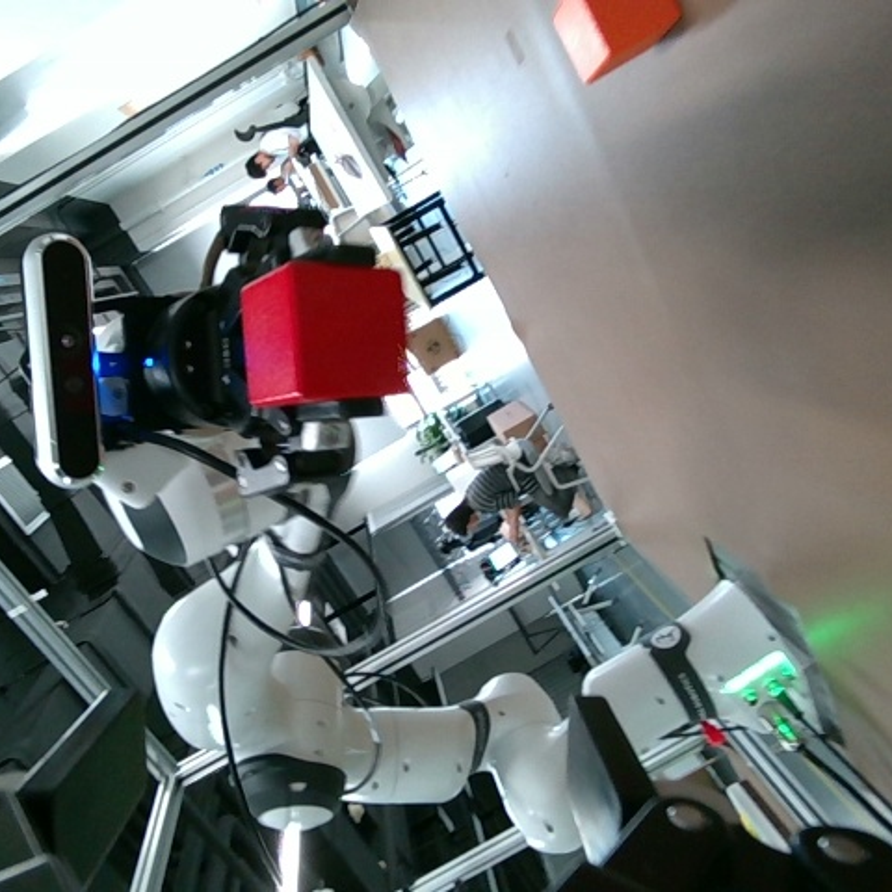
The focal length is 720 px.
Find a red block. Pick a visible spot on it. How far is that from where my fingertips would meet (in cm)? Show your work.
Where the fingertips would meet: at (364, 711), depth ≈ 16.4 cm
Red block: at (322, 324), depth ≈ 26.9 cm
Ahead = object depth − fingertip depth = 26.9 − 16.4 = 10.5 cm
Right of the fingertips ≈ -2.3 cm
Down from the fingertips ≈ -10.6 cm
Total distance = √(ahead² + right² + down²) = √(10.5² + (-2.3)² + (-10.6)²) = 15.1 cm
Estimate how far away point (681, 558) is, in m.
1.096
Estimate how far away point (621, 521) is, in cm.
139.3
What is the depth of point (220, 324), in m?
0.335
